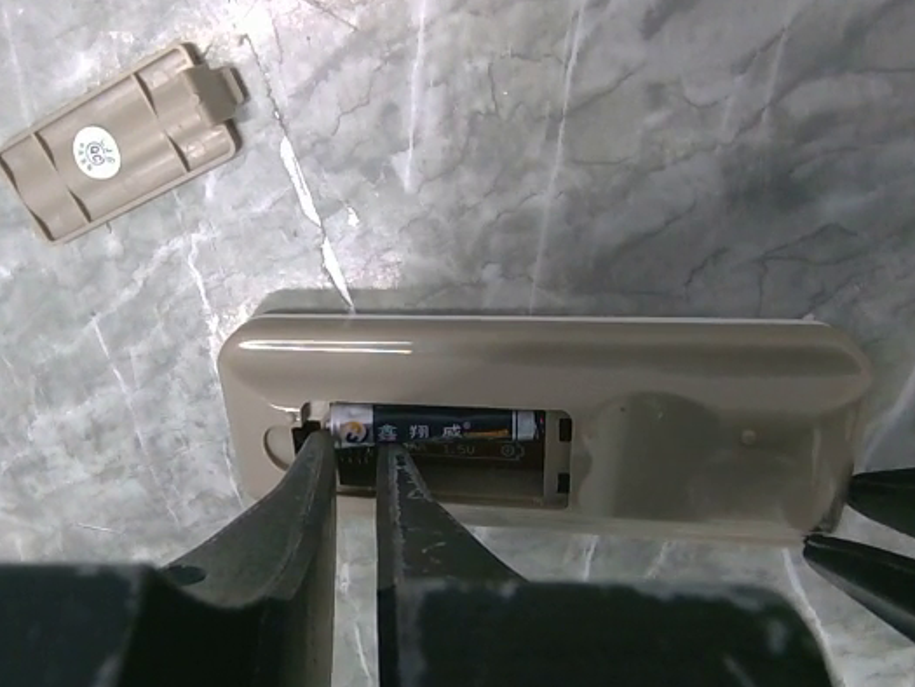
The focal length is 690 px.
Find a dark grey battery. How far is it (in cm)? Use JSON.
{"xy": [359, 426], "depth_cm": 14.6}
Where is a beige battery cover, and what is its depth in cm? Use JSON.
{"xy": [150, 129], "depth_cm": 14.4}
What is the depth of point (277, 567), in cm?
7.9
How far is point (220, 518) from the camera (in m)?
0.194
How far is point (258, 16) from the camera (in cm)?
13.1
